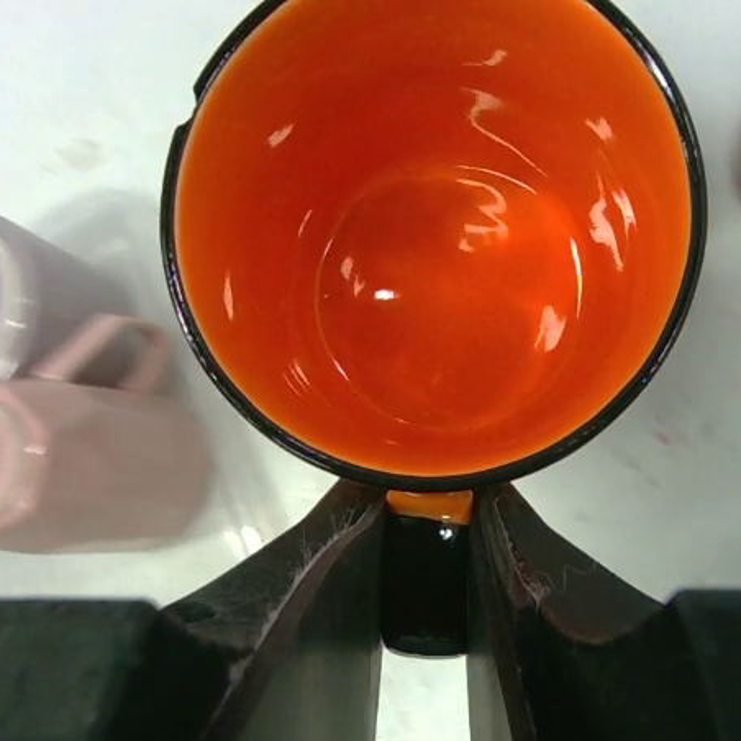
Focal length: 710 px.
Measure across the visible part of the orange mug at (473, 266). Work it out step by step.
Physical size: about 8.5 cm
Opposite edges: (166, 266), (699, 266)
Apparent size = 699 - 166 = 533 px
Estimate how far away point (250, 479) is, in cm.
37.4
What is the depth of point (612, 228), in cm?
13.8
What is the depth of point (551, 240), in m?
0.16
